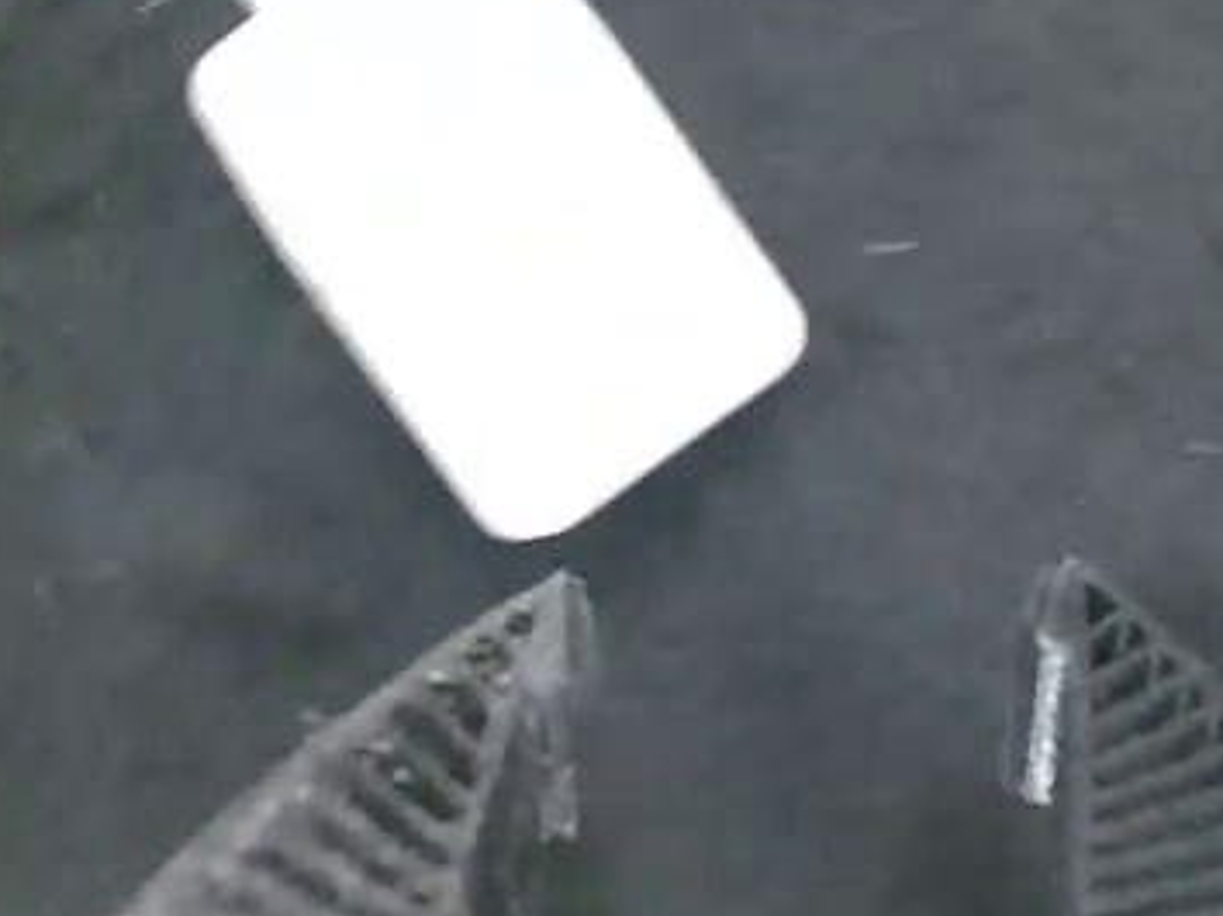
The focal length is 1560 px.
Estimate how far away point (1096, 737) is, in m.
0.109
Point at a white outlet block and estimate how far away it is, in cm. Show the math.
Pixel: (495, 243)
Edges: (316, 302), (634, 69)
Size in pixels = sqrt((634 - 316)^2 + (302 - 69)^2) = 394 px
Actual size: about 3.3 cm
Distance from the camera = focal length * actual size / size in pixels = 1560 * 3.3 / 394 = 13.1 cm
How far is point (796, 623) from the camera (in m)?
0.148
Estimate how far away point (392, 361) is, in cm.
13.1
